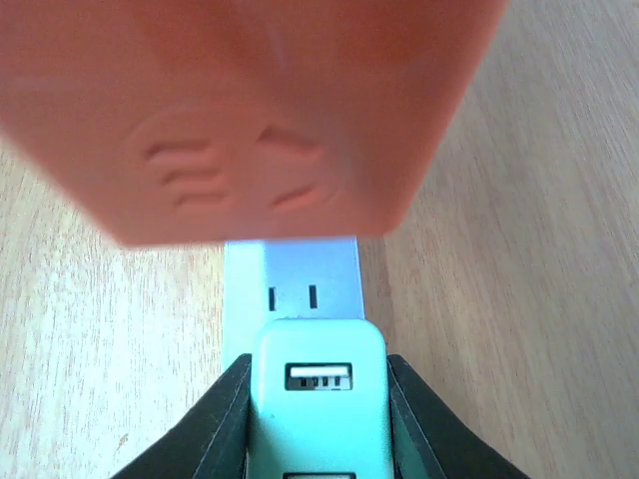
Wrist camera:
Q1. With the power strip @ (290, 269) as the destination, does the mint plug @ (319, 349) travel closer to the camera or farther from the camera?
A1. farther

Q2. Is the power strip @ (290, 269) located up or down from the mint plug @ (319, 349), as seen in the picture?
A2. up

